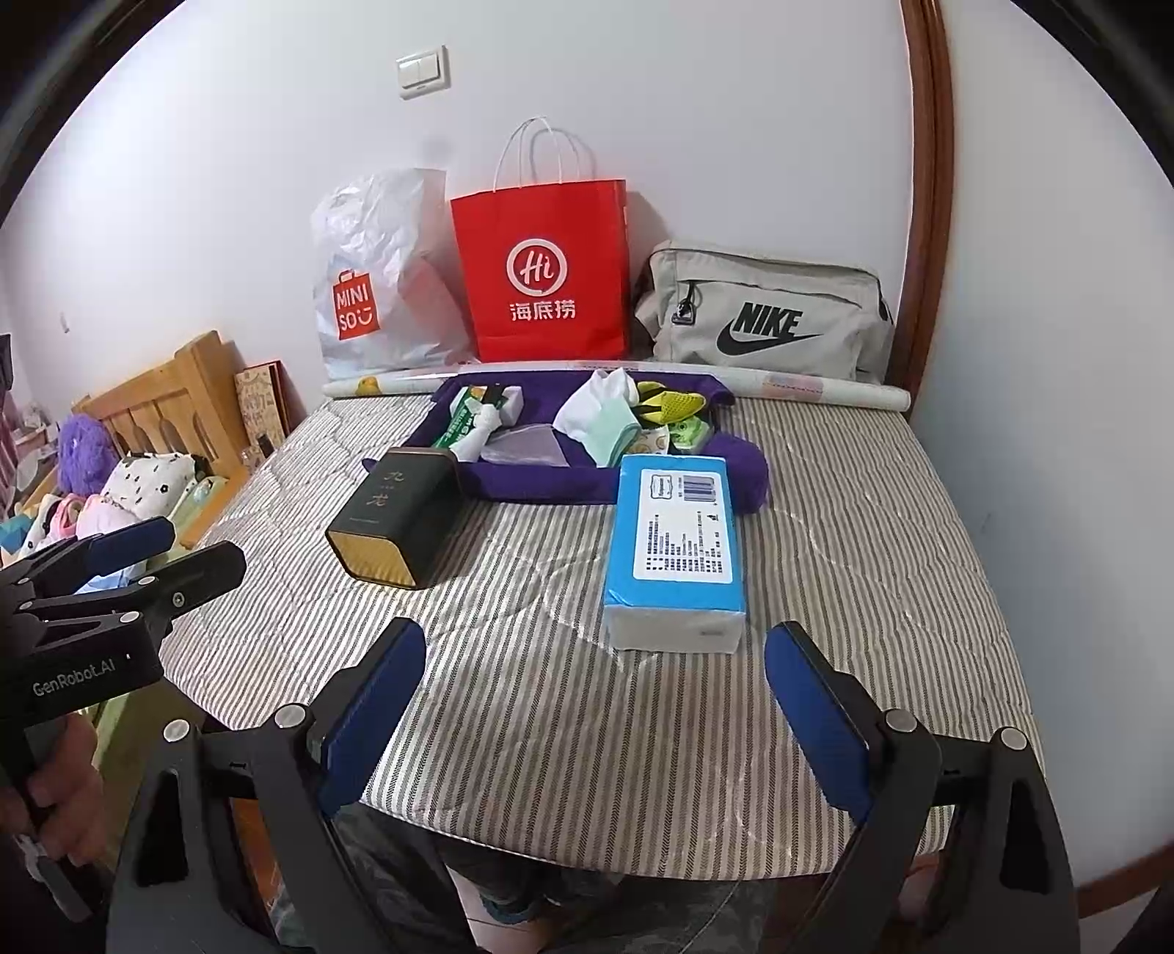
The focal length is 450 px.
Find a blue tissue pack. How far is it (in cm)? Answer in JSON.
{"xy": [674, 594], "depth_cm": 27.0}
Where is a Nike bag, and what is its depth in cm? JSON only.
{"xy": [715, 306], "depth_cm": 54.0}
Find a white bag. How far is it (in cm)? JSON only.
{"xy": [385, 310], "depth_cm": 54.8}
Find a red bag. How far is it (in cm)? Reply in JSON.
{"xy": [544, 253], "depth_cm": 54.1}
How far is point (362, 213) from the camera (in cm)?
48.8
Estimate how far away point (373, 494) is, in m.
0.353
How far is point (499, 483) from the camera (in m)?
0.416
